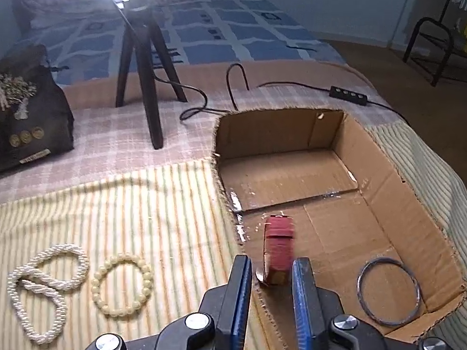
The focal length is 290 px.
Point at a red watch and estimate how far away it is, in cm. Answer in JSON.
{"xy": [276, 245], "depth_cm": 21.7}
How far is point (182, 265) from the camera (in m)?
0.252
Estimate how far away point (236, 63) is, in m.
0.535
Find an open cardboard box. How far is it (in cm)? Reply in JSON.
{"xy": [369, 156], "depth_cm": 32.4}
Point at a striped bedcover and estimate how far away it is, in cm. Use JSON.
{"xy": [155, 204], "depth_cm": 28.9}
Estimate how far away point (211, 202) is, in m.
0.305
